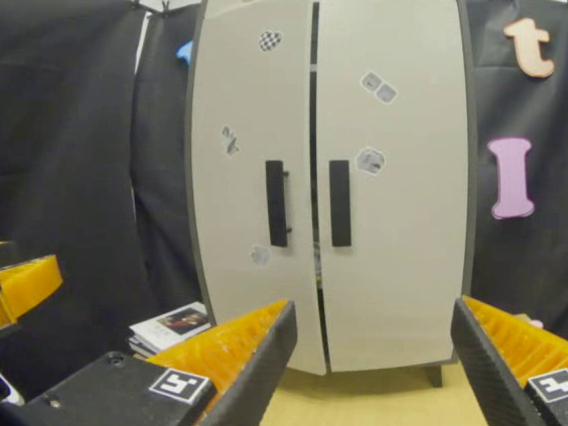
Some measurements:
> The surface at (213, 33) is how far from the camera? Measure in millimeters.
516
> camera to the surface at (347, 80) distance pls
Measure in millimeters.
435
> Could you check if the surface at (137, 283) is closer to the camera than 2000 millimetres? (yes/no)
yes
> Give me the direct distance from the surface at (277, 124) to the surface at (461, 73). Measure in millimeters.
322
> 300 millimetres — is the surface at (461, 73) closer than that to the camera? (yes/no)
no
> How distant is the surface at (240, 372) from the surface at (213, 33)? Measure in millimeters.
617
